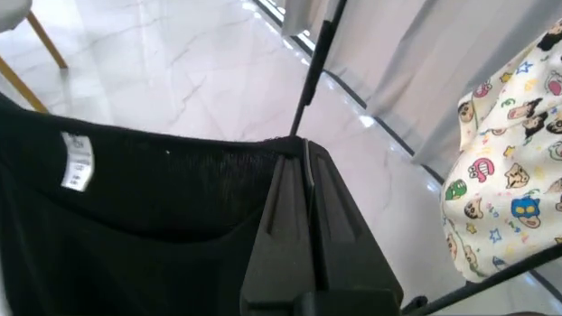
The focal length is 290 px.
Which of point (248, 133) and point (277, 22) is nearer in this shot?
point (248, 133)

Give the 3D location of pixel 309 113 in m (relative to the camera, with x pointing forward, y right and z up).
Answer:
(1.698, 0.162, 0.259)

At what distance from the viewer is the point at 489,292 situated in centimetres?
118.3

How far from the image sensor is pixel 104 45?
68.38 inches

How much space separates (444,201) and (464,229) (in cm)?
6.7

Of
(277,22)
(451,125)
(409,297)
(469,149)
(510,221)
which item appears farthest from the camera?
(277,22)

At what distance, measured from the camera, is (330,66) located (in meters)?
1.948

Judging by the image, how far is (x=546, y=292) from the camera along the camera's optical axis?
1226 millimetres

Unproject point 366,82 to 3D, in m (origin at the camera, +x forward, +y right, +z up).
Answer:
(1.771, 0.514, 0.456)

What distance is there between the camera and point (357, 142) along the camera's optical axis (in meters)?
1.622

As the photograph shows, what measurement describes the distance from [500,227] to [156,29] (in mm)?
2138

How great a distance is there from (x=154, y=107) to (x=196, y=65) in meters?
0.445

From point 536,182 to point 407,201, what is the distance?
96.4 centimetres

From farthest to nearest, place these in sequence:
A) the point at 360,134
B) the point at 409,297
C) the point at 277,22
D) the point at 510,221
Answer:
1. the point at 277,22
2. the point at 360,134
3. the point at 409,297
4. the point at 510,221

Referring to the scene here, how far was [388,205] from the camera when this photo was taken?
4.508ft

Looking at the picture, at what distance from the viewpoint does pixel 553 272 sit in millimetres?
1210

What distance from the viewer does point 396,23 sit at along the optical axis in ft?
4.843

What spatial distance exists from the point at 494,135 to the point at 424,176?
1.033 metres

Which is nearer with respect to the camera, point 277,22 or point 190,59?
point 190,59

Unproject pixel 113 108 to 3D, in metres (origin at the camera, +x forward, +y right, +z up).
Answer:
(1.443, -0.841, 0.247)

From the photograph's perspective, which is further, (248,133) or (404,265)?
(248,133)

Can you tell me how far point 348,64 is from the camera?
6.091 ft

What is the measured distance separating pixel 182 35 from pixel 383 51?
1300 mm
